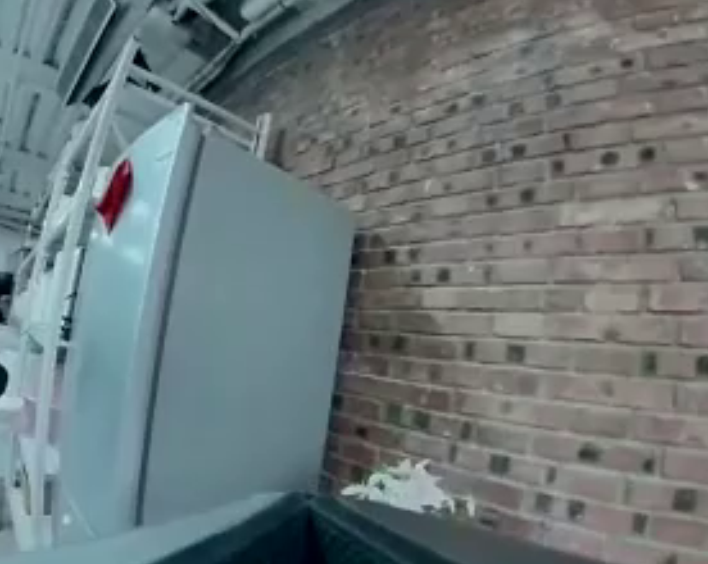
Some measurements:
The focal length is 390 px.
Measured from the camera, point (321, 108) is one hundred forty-five centimetres away.
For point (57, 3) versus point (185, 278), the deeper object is point (57, 3).
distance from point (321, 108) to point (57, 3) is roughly two hundred three centimetres
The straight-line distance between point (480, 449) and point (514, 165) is sixty-seven centimetres.
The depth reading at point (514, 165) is ninety-one centimetres.
